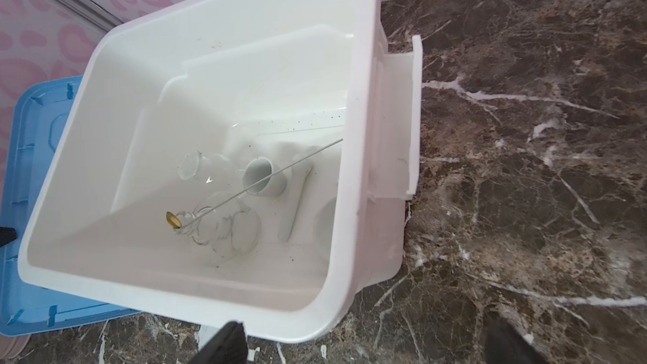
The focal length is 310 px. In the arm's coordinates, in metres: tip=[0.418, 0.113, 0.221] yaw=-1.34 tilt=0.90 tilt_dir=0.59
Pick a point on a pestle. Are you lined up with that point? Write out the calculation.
Pestle: pixel (295, 201)
Spot straight below the gripper: (455, 303)
Error right in the image ≈ -0.171 m
Error up in the image ≈ 0.102 m
Image right, in the arm's axes = (cos(yaw), sin(yaw)) = (cos(-1.34), sin(-1.34)) = (0.229, -0.973)
Image up, in the arm's axes = (-sin(yaw), cos(yaw)) = (0.973, 0.229)
Move = error right × image right + error up × image up = -0.171 × (0.229, -0.973) + 0.102 × (0.973, 0.229) = (0.060, 0.190) m
New position = tip + move = (0.418, 0.113) + (0.060, 0.190) = (0.478, 0.303) m
Length of the move = √(0.060² + 0.190²) = 0.199 m
Lined up (within 0.02 m)? 0.199 ≥ 0.02, so no
